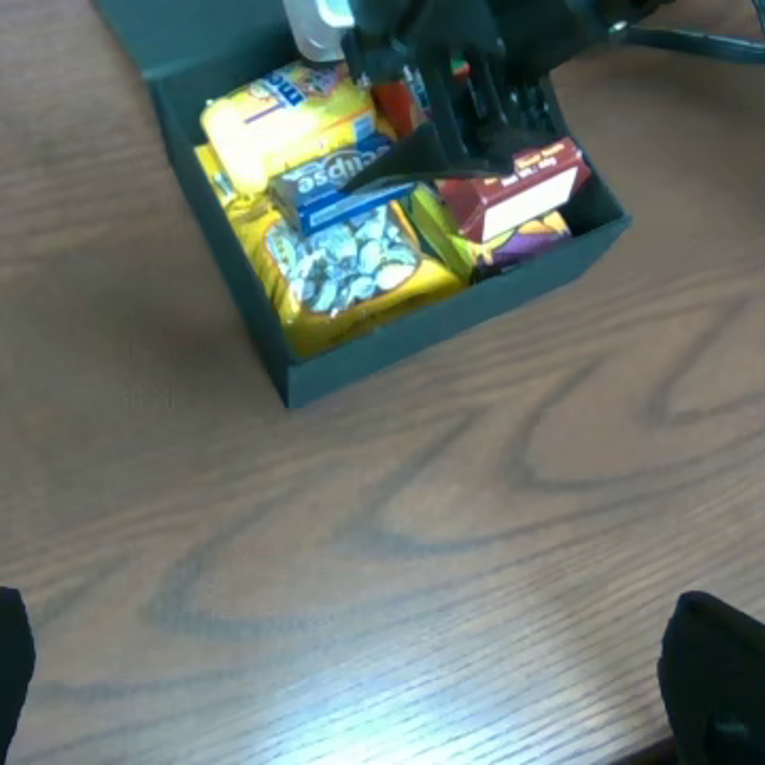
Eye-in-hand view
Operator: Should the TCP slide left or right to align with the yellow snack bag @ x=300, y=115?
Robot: left
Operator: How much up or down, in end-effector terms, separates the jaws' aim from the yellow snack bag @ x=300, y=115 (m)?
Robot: up 0.038 m
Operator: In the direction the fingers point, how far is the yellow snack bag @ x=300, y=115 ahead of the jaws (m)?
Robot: approximately 0.334 m
